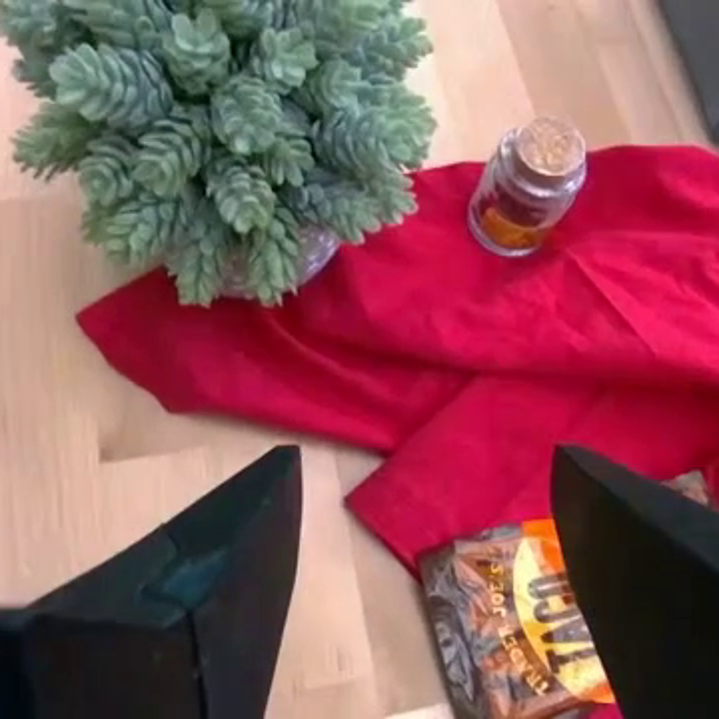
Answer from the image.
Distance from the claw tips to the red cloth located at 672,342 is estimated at 0.183 m.
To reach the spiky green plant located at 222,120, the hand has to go left.
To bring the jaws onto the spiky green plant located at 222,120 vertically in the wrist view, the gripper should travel 0.056 m up.
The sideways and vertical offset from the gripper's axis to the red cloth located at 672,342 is 0.109 m right and 0.026 m down.
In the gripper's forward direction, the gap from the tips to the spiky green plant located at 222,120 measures 0.091 m.
